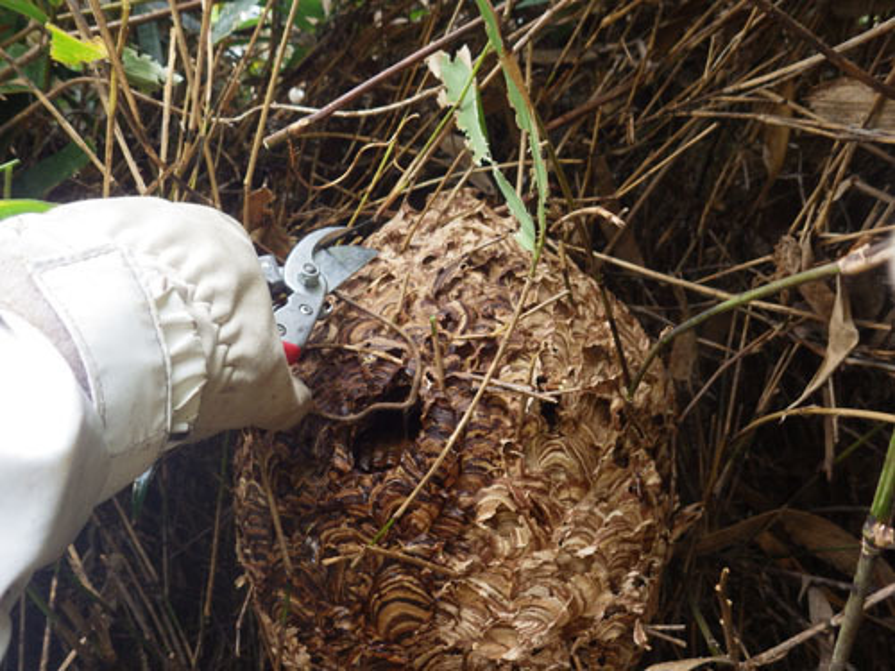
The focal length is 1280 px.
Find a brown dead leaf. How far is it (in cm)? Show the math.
Position in the image: (835, 342)
Endpoints: (790, 408), (840, 276)
Size in the image = sqrt((840 - 790)**2 + (408 - 276)**2) = 141 px
True size ~ 10.8 cm
Distance from the camera = focal length * true size / size in the image = 1280 * 10.8 / 141 = 98.0 cm
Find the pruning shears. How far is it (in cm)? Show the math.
Position in the image: (310, 283)
Endpoints: (280, 337), (340, 226)
Size in the image = sqrt((340 - 280)**2 + (337 - 226)**2) = 126 px
True size ~ 9.2 cm
Distance from the camera = focal length * true size / size in the image = 1280 * 9.2 / 126 = 93.5 cm
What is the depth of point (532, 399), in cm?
92.4
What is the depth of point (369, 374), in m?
0.933
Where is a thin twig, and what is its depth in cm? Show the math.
Position in the image: (369, 84)
Endpoints: (265, 145), (502, 6)
Size in the image = sqrt((502 - 265)**2 + (145 - 6)**2) = 275 px
True size ~ 20.9 cm
Distance from the camera = focal length * true size / size in the image = 1280 * 20.9 / 275 = 97.3 cm
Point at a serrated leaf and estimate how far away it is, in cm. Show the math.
Position in the image: (462, 99)
Endpoints: (444, 52), (484, 160)
Size in the image = sqrt((484 - 444)**2 + (160 - 52)**2) = 115 px
True size ~ 7.7 cm
Distance from the camera = focal length * true size / size in the image = 1280 * 7.7 / 115 = 85.7 cm
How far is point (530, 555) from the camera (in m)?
0.903
